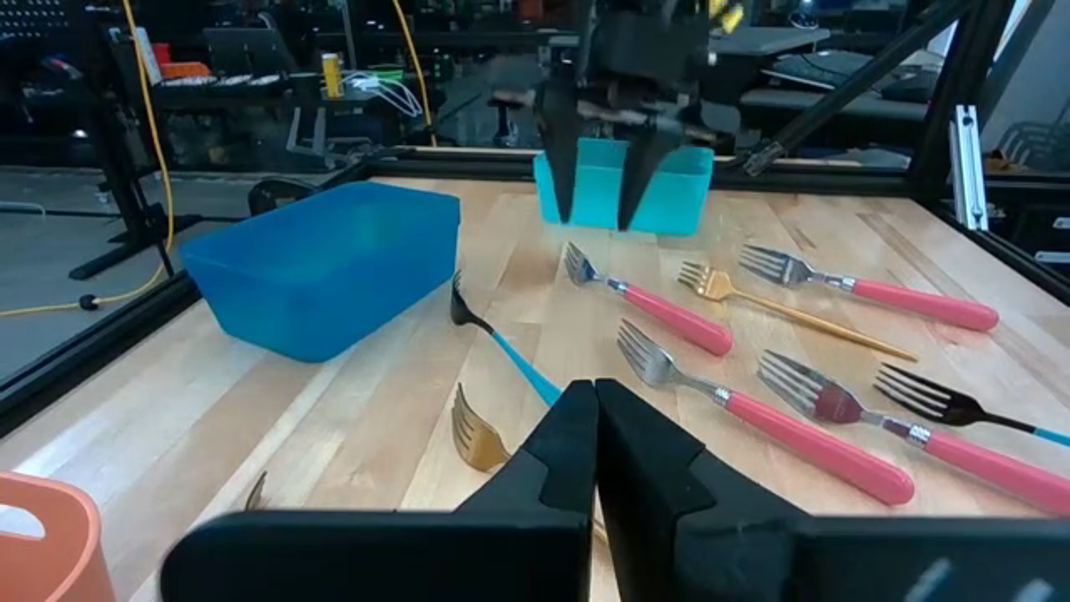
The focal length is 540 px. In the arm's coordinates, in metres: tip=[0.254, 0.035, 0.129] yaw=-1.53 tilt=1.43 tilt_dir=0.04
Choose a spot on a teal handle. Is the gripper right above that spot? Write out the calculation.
Teal handle: at (532, 377)
Going straight down, the gripper lands: below the picture
Gap right in the picture ≈ -0.014 m
Gap up in the picture ≈ 0.199 m
Picture right, in the arm's axes = (cos(yaw), sin(yaw)) = (cos(-1.53), sin(-1.53)) = (0.041, -0.999)
Picture up, in the arm's axes = (-sin(yaw), cos(yaw)) = (0.999, 0.041)
Move = gap right × picture right + gap up × picture up = -0.014 × (0.041, -0.999) + 0.199 × (0.999, 0.041) = (0.198, 0.022) m
New position = tip + move = (0.254, 0.035) + (0.198, 0.022) = (0.452, 0.057) m
Distance to move = √(0.198² + 0.022²) = 0.199 m
Lined up (within 0.02 m)? 0.199 ≥ 0.02, so no
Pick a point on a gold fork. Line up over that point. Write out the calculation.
Gold fork: at (708, 281)
Going straight down, the gripper lands: below the picture
Gap right in the picture ≈ 0.131 m
Gap up in the picture ≈ 0.321 m
Picture right, in the arm's axes = (cos(yaw), sin(yaw)) = (cos(-1.53), sin(-1.53)) = (0.041, -0.999)
Picture up, in the arm's axes = (-sin(yaw), cos(yaw)) = (0.999, 0.041)
Move = gap right × picture right + gap up × picture up = 0.131 × (0.041, -0.999) + 0.321 × (0.999, 0.041) = (0.326, -0.118) m
New position = tip + move = (0.254, 0.035) + (0.326, -0.118) = (0.580, -0.083) m
Distance to move = √(0.326² + (-0.118)²) = 0.347 m
Lined up before moving (within 0.02 m)? 0.347 ≥ 0.02, so no
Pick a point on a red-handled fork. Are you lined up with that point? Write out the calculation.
Red-handled fork: at (689, 325)
Going straight down, the gripper lands: below the picture
Gap right in the picture ≈ 0.099 m
Gap up in the picture ≈ 0.250 m
Picture right, in the arm's axes = (cos(yaw), sin(yaw)) = (cos(-1.53), sin(-1.53)) = (0.041, -0.999)
Picture up, in the arm's axes = (-sin(yaw), cos(yaw)) = (0.999, 0.041)
Move = gap right × picture right + gap up × picture up = 0.099 × (0.041, -0.999) + 0.250 × (0.999, 0.041) = (0.254, -0.089) m
New position = tip + move = (0.254, 0.035) + (0.254, -0.089) = (0.508, -0.054) m
Distance to move = √(0.254² + (-0.089)²) = 0.269 m
Lined up (within 0.02 m)? 0.269 ≥ 0.02, so no
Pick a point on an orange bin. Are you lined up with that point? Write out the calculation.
Orange bin: at (30, 554)
Going straight down, the gripper lands: below the picture
Gap right in the picture ≈ -0.184 m
Gap up in the picture ≈ 0.035 m
Picture right, in the arm's axes = (cos(yaw), sin(yaw)) = (cos(-1.53), sin(-1.53)) = (0.041, -0.999)
Picture up, in the arm's axes = (-sin(yaw), cos(yaw)) = (0.999, 0.041)
Move = gap right × picture right + gap up × picture up = -0.184 × (0.041, -0.999) + 0.035 × (0.999, 0.041) = (0.027, 0.185) m
New position = tip + move = (0.254, 0.035) + (0.027, 0.185) = (0.281, 0.220) m
Distance to move = √(0.027² + 0.185²) = 0.187 m
Lined up (within 0.02 m)? 0.187 ≥ 0.02, so no
